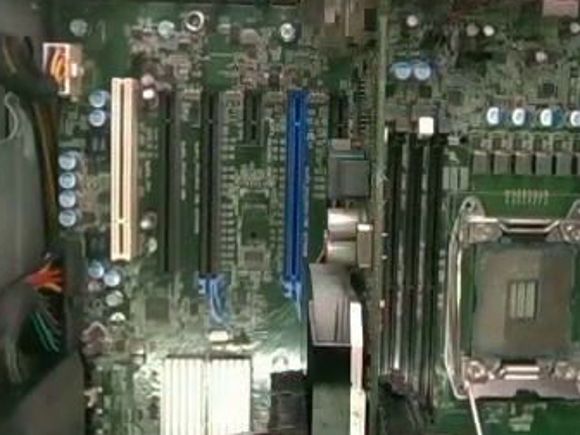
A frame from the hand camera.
Input: What's the actual width across the processor chip at pixel [522, 316]?
1) 24 centimeters
2) 11 centimeters
3) 5 centimeters
Output: 3
